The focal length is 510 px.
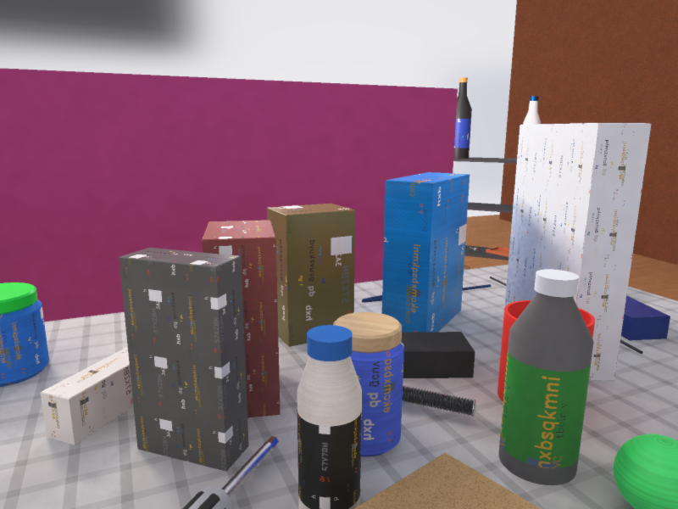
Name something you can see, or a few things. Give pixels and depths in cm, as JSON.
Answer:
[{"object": "box", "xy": [437, 355], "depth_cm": 56.0}, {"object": "bottle", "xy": [546, 383], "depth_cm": 37.9}]

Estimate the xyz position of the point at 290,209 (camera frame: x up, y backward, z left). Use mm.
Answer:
(58, -653, 62)

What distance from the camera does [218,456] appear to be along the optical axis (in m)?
0.41

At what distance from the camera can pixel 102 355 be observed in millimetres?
619

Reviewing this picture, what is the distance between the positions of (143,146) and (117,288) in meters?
0.30

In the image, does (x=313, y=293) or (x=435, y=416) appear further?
(x=313, y=293)

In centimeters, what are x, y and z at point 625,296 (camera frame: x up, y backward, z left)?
(-4.4, -54.1, -30.2)

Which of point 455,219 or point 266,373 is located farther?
point 455,219

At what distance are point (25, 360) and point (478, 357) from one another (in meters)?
0.51

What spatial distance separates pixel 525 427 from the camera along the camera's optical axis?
39.4 cm

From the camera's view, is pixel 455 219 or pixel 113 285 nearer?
pixel 455 219

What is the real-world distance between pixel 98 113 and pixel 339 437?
0.91 metres

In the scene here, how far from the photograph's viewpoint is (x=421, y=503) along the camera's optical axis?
33.4cm

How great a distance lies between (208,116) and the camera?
108.5 cm

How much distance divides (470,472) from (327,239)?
34.3cm

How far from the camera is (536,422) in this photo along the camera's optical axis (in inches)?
15.27

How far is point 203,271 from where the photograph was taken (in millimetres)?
374

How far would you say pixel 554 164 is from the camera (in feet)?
1.92
